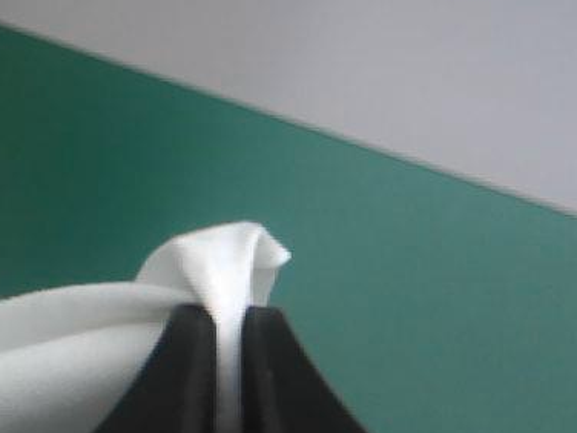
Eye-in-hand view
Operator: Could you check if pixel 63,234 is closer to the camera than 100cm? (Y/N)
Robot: Y.
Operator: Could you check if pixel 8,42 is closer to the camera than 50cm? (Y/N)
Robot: N.
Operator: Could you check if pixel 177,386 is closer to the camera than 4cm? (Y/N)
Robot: N.
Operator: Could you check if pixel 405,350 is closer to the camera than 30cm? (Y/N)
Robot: N.
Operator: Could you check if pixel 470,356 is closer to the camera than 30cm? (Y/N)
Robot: N.
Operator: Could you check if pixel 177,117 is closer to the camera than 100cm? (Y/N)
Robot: Y.
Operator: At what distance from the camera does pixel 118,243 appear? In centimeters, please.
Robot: 62.4cm.
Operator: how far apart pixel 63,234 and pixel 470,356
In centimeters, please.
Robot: 34.1cm.
